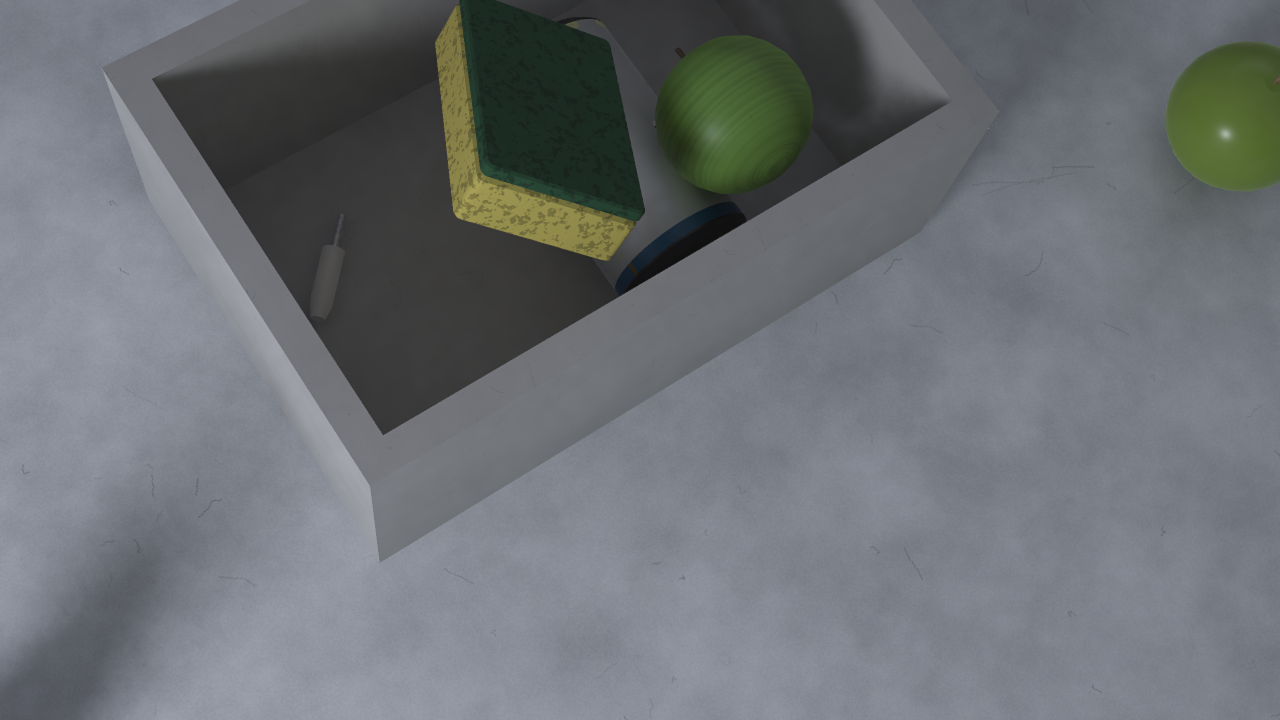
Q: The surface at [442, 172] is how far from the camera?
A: 30.9 inches.
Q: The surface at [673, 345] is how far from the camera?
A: 27.7 inches.
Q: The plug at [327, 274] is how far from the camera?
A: 29.6 inches.
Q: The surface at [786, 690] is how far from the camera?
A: 28.5 inches.
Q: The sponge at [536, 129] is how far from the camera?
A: 25.5 inches.
